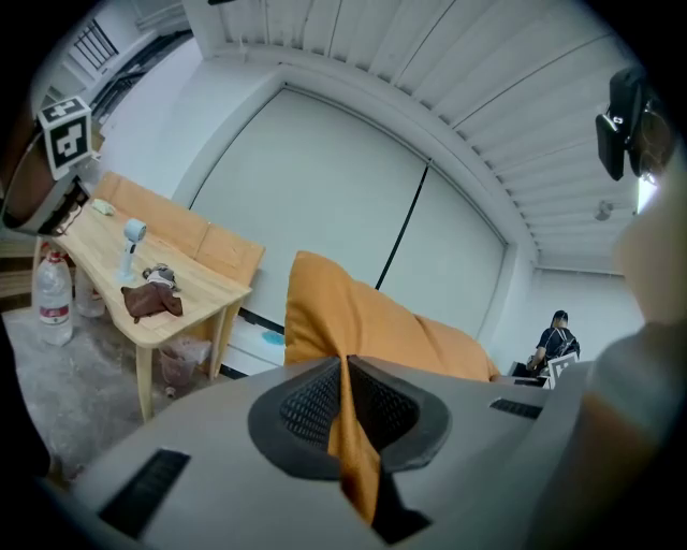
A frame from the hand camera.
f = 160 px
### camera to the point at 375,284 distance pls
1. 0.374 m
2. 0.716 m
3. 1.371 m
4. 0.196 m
3

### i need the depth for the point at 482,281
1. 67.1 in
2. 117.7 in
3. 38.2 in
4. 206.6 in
1

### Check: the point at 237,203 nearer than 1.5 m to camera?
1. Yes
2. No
1

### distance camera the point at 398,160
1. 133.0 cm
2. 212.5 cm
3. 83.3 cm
1

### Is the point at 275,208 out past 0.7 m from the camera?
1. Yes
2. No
1

